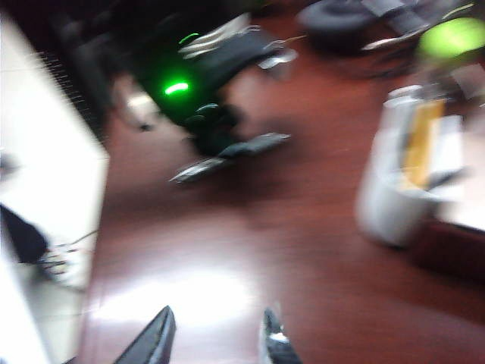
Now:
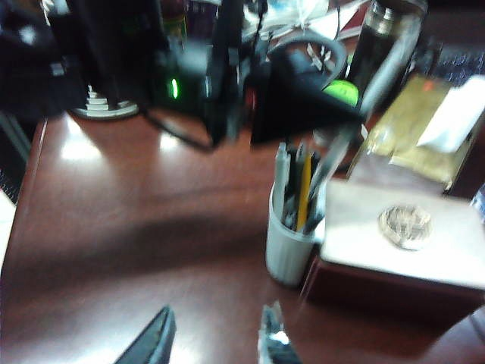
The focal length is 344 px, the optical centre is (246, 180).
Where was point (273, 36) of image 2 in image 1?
out of view
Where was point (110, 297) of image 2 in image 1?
[201, 235]
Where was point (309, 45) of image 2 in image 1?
out of view
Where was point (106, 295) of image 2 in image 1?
[197, 233]
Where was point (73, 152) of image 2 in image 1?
hidden
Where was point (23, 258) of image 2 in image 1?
[119, 189]
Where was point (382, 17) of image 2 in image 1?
out of view
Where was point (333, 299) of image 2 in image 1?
[441, 264]
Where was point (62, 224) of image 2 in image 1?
[153, 159]
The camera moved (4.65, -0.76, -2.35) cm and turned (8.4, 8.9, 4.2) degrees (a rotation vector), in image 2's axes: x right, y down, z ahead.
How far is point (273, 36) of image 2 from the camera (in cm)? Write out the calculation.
Match in image 1: out of view, so can't triangulate
Depth ~ 69.5 cm
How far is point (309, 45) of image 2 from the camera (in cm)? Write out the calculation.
Match in image 1: out of view, so can't triangulate
Depth ~ 64.7 cm
